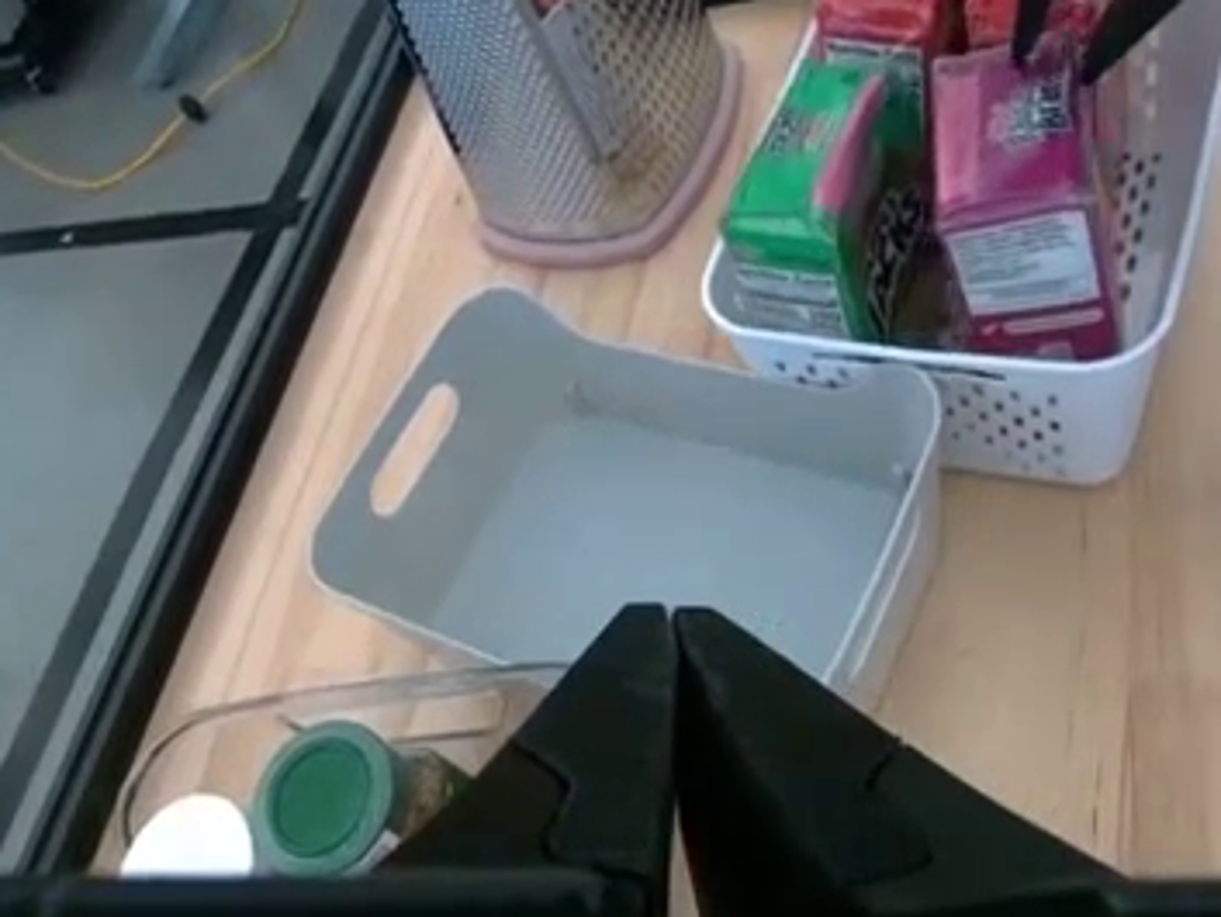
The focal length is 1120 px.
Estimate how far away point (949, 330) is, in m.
0.377
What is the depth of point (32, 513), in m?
1.977
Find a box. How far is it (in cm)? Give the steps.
Position in the image: (1015, 119)
Edge pixels: (995, 49), (1041, 357)
Size in the image = sqrt((1041 - 995)^2 + (357 - 49)^2) = 311 px
Physical size ≈ 9.5 cm
Distance from the camera = focal length * physical size / size in the image = 1120 * 9.5 / 311 = 34.2 cm
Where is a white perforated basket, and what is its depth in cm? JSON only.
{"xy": [1042, 413], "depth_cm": 35.7}
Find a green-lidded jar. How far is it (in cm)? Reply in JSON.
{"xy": [351, 790], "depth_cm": 30.7}
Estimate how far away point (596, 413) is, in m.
0.484
